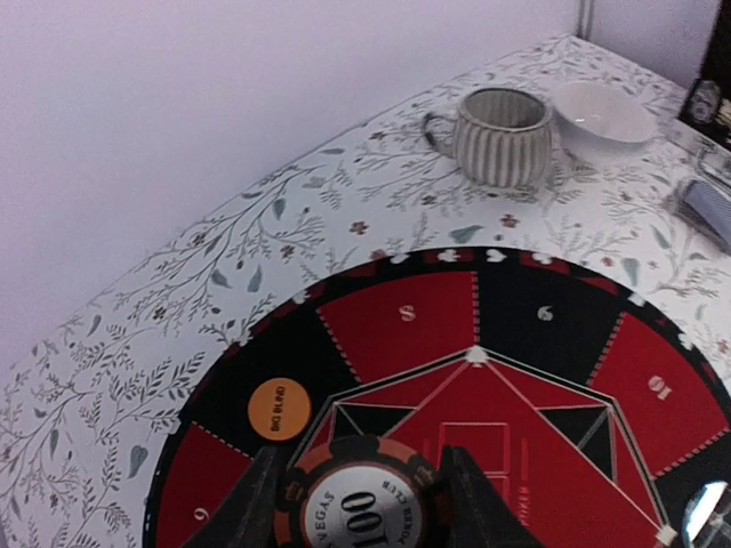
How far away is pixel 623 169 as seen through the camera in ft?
1.183

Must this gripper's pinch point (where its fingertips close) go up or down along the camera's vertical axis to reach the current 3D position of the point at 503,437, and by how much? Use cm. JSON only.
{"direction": "down", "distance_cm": 6.3}

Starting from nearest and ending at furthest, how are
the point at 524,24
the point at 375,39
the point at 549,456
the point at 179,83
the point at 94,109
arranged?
the point at 549,456
the point at 94,109
the point at 179,83
the point at 375,39
the point at 524,24

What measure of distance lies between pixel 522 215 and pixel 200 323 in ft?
1.032

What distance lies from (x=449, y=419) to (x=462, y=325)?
74mm

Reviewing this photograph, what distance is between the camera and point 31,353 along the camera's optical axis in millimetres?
341

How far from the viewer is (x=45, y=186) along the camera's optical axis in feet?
0.892

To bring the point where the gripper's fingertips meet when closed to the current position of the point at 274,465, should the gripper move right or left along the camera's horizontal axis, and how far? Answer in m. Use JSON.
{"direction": "left", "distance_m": 0.020}

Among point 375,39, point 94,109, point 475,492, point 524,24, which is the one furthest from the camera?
point 524,24

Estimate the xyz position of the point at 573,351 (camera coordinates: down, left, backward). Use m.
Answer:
(0.062, -0.160, -0.260)

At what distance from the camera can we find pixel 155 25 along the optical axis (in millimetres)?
256

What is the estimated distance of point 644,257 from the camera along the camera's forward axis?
0.968ft

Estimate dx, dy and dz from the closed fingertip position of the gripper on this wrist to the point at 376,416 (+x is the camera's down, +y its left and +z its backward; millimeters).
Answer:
(51, -10, -166)

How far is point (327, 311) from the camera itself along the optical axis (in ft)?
1.037

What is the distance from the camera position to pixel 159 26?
0.258 m

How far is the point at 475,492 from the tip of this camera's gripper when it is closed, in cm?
3.6

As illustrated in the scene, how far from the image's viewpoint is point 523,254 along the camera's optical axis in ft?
1.039

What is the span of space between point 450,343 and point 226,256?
22.9 centimetres

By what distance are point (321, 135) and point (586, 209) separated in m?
0.305

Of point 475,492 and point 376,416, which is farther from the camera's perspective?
point 376,416

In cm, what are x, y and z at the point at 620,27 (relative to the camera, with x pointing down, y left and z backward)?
(-45.6, -49.0, -52.7)

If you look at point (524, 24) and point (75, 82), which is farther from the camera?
point (524, 24)

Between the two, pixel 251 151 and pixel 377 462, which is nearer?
pixel 377 462

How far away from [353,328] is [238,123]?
0.239 meters

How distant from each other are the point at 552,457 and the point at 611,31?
0.757 metres

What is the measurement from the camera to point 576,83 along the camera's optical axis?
0.360 meters

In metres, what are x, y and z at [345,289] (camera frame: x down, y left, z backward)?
(0.017, 0.014, -0.325)
